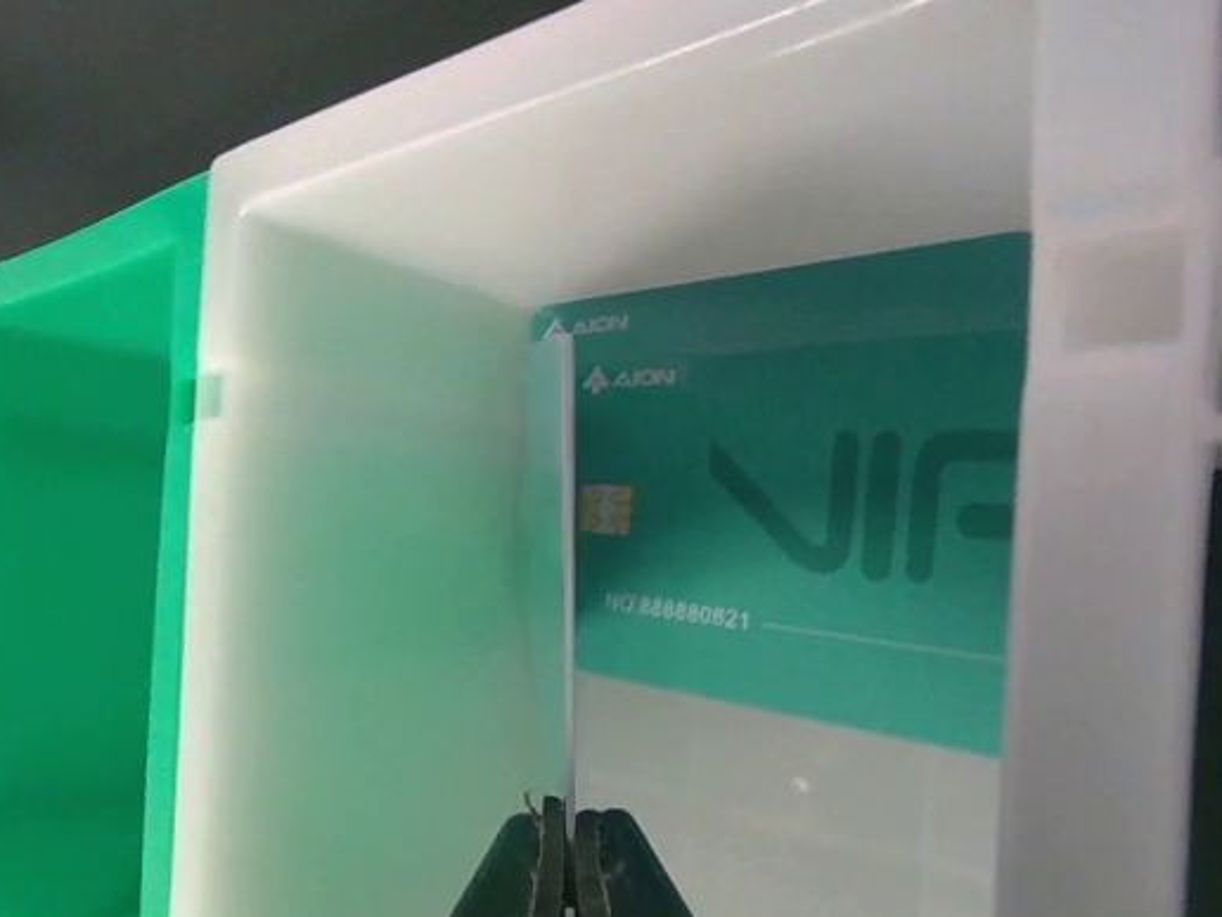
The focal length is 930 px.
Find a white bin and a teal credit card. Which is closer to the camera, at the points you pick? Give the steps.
White bin: pixel (721, 117), depth ~ 9.2 cm
Teal credit card: pixel (799, 434), depth ~ 13.3 cm
Compare the depths: 9.2 < 13.3
Answer: white bin
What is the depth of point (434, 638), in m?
0.156
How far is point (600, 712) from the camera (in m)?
0.177
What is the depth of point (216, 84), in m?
0.299
